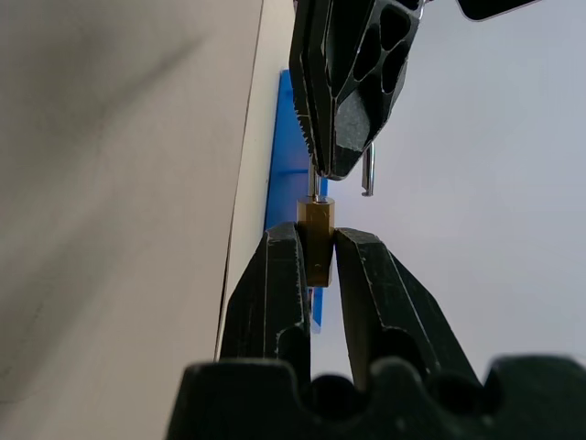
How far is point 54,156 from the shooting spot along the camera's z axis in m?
0.130

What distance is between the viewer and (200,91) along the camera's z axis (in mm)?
241

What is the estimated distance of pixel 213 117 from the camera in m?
0.269

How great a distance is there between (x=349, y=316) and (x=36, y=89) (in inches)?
4.96

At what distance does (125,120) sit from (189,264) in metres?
0.104

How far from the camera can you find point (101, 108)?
15.3cm

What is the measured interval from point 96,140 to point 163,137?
52 mm

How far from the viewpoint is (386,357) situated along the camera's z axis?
0.206ft

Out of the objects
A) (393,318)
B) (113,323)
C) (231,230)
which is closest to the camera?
(393,318)

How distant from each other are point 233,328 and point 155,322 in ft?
0.518

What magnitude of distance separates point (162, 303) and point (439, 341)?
0.179 meters

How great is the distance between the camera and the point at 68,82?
5.28 inches

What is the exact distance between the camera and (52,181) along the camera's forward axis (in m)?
0.130

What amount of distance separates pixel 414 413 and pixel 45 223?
0.433ft

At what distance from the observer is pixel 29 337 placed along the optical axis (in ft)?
0.399

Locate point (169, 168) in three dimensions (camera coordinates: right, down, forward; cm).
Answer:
(-6.9, -3.0, 20.9)

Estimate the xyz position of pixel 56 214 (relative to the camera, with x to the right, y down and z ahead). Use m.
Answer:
(-0.085, -0.002, 0.132)

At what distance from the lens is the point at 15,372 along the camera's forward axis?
0.381 ft

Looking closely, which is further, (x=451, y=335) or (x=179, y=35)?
(x=179, y=35)

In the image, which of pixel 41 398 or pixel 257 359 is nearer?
pixel 257 359

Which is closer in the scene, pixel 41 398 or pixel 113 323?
pixel 41 398

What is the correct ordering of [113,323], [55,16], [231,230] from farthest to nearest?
[231,230]
[113,323]
[55,16]

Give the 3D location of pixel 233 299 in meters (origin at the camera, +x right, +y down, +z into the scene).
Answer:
(-0.010, 0.015, 0.067)
